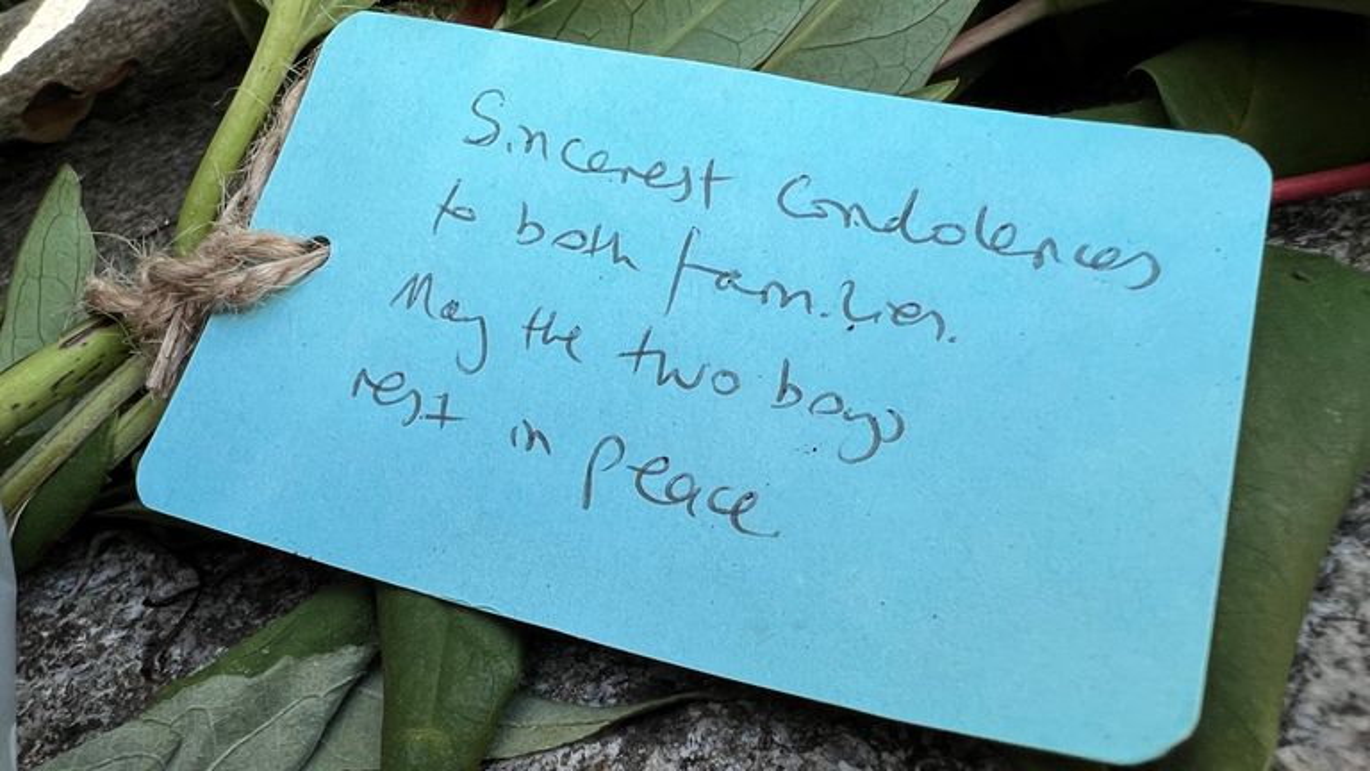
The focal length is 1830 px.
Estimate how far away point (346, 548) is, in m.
0.16
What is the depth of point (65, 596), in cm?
17.7
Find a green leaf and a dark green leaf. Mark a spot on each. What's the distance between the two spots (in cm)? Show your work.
Green leaf: at (564, 721), depth ≈ 15.6 cm
Dark green leaf: at (297, 636), depth ≈ 16.3 cm
Difference in the image plane ≈ 2.5 cm
Depth difference = 16.3 - 15.6 = 0.7 cm
Total distance = √(difference in the image plane² + depth difference²) = √(2.5² + 0.7²) = 2.6 cm
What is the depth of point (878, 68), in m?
0.18
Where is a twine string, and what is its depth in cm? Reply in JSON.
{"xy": [211, 268], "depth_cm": 17.4}
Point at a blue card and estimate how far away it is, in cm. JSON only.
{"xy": [746, 381], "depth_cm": 15.8}
